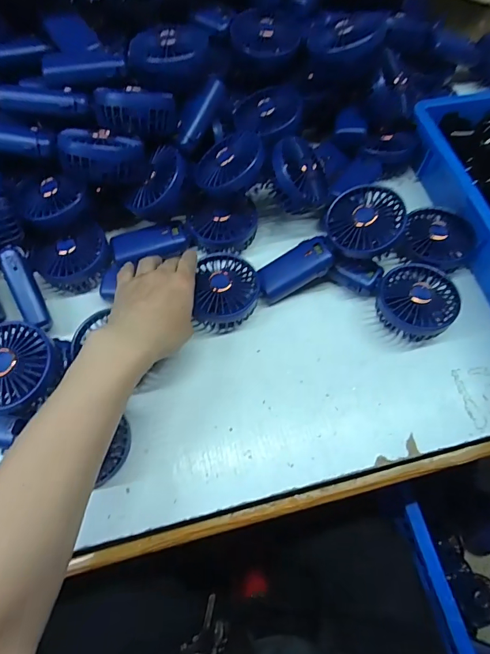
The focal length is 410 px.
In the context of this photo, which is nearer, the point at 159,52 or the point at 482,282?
the point at 159,52

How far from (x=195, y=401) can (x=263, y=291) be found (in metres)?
0.148

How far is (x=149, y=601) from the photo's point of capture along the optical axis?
1.830ft

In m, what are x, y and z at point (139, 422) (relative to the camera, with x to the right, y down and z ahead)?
(-0.112, 0.102, 0.436)

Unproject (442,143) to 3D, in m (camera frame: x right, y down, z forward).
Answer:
(0.249, -0.231, 0.515)

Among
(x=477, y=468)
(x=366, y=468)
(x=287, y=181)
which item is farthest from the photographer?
(x=477, y=468)

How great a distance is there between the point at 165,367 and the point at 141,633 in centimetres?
36.1

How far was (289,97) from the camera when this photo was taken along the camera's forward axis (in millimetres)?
514

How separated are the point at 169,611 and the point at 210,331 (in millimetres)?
383

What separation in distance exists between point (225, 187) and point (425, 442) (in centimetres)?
35.0

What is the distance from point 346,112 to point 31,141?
392 mm

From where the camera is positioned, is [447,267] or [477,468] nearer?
[447,267]

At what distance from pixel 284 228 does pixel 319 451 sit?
0.958ft

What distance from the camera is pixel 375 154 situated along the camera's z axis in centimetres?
55.4

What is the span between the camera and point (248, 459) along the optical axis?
0.418 meters

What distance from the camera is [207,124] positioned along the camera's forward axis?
1.652ft

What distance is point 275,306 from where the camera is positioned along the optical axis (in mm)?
493

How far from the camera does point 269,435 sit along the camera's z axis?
1.412 ft

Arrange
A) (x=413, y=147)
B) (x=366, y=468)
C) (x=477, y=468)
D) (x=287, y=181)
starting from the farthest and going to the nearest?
(x=477, y=468), (x=413, y=147), (x=287, y=181), (x=366, y=468)

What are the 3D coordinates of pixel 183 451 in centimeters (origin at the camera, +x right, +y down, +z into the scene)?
(-6.4, 12.9, 42.3)

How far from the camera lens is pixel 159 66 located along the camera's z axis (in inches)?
17.75

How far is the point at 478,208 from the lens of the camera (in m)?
0.476

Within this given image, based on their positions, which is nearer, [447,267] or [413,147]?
[447,267]
